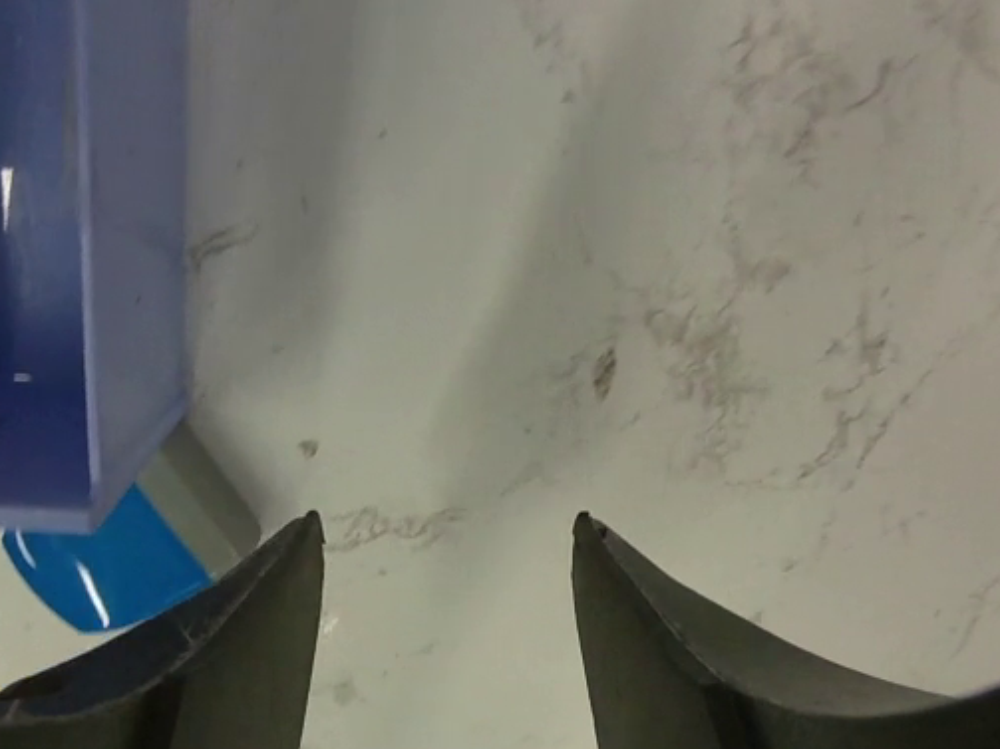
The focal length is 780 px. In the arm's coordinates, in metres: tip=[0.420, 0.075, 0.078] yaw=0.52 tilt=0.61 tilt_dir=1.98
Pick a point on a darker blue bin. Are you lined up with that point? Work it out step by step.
Darker blue bin: at (6, 86)
Where the gripper would land if it went straight down: (429, 448)
Offset right in the picture ≈ -0.095 m
Offset up in the picture ≈ 0.089 m
Picture right, in the arm's axes = (cos(yaw), sin(yaw)) = (cos(0.52), sin(0.52)) = (0.868, 0.497)
Picture up, in the arm's axes = (-sin(yaw), cos(yaw)) = (-0.497, 0.868)
Move = offset right · picture right + offset up · picture up = -0.095 · (0.868, 0.497) + 0.089 · (-0.497, 0.868) = (-0.127, 0.030) m
Target = tip + move = (0.420, 0.075) + (-0.127, 0.030) = (0.293, 0.105) m
Length of the move = √((-0.127)² + 0.030²) = 0.130 m
Lined up (within 0.02 m)? 0.130 ≥ 0.02, so no
